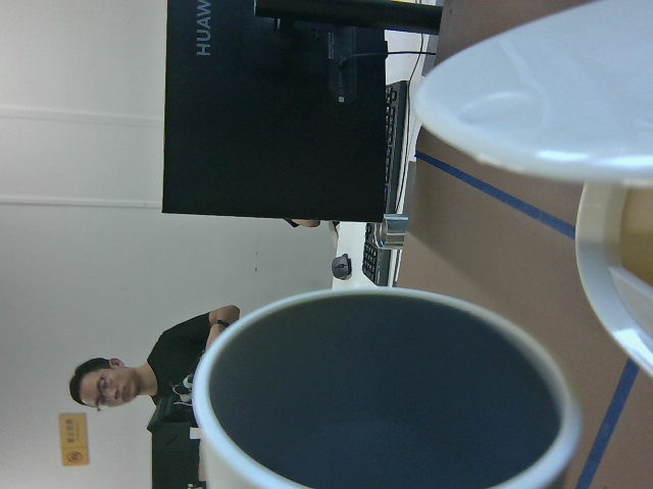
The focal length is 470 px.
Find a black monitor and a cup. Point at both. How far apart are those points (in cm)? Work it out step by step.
Black monitor: at (277, 113), depth ≈ 66.2 cm
Cup: at (388, 398), depth ≈ 14.8 cm
Gap across the image ≈ 24.8 cm
Depth gap = 66.2 − 14.8 = 51.4 cm
Straight-line distance = √(gap across the image² + depth gap²) = √(24.8² + 51.4²) = 57.1 cm
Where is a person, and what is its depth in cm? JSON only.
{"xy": [111, 382], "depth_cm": 187.1}
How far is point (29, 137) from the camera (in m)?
2.251
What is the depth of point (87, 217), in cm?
242.4
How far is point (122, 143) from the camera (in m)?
2.352
